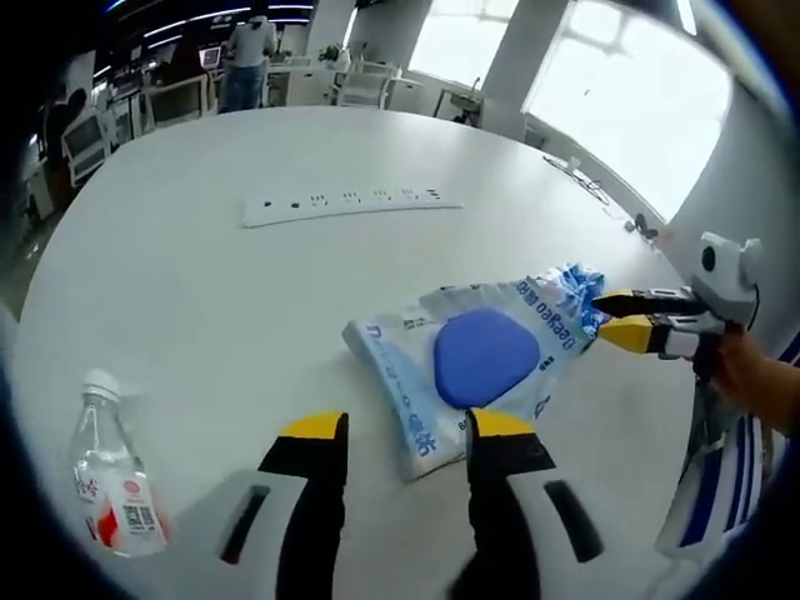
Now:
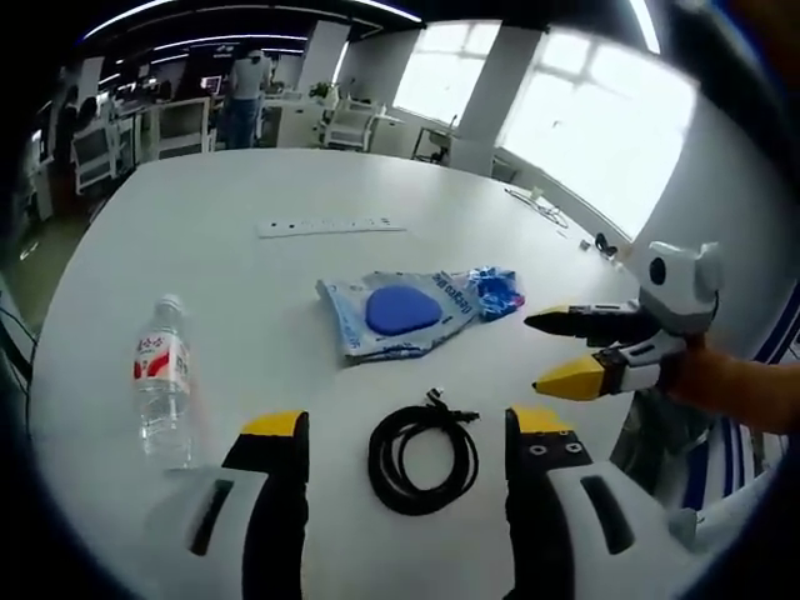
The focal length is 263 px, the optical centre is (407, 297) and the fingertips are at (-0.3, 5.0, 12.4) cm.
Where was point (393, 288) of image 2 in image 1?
[470, 315]
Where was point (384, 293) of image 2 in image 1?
[458, 325]
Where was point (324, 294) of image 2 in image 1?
[357, 350]
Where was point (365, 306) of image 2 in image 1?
[431, 355]
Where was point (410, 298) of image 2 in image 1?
[494, 328]
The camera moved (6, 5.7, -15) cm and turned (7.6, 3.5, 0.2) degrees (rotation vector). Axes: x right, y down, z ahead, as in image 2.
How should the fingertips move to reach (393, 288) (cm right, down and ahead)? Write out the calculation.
Same point in image 1: (470, 315)
Lens distortion: small
With the camera's turn undone = (470, 315) rotated by (-7.6, -3.5, -0.2) degrees = (454, 350)
Parallax in y = 350 − 288 = 62 px
Pixels from centre = 350 − 297 = 53 px
Depth = (focal length × move down − pixels from centre × move ahead) ÷ parallax = (263 × 5.7 − 53 × (-15)) ÷ 62 = (1499.1 − (-795)) ÷ 62 = 2294.1 ÷ 62 = 37.0 cm
Right of the camera = (x − centre x) × depth ÷ focal length = (393 − 407) × 37.0 ÷ 263 = -2.0 cm
Down from the camera = (y − centre y) × depth ÷ focal length = (288 − 297) × 37.0 ÷ 263 = -1.3 cm
Offset = (right, down, depth) − fingertips = (-2.0, -1.3, 37.0) − (-0.3, 5.0, 12.4) = (-1.7, -6.3, 24.6) cm
Between the fingers? no
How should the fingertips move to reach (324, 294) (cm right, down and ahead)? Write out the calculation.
Same point in image 1: (357, 350)
Lens distortion: small
With the camera's turn undone = (357, 350) rotated by (-7.6, -3.5, -0.2) degrees = (338, 389)
Parallax in y = 389 − 294 = 95 px
Pixels from centre = 389 − 297 = 92 px
Depth = (focal length × move down − pixels from centre × move ahead) ÷ parallax = (263 × 5.7 − 92 × (-15)) ÷ 95 = (1499.1 − (-1380)) ÷ 95 = 2879.1 ÷ 95 = 30.3 cm
Right of the camera ≈ -9.9 cm
Down from the camera ≈ -0.3 cm
Offset = (right, down, depth) − fingertips = (-9.9, -0.3, 30.3) − (-0.3, 5.0, 12.4) = (-9.6, -5.3, 17.9) cm
Between the fingers? no
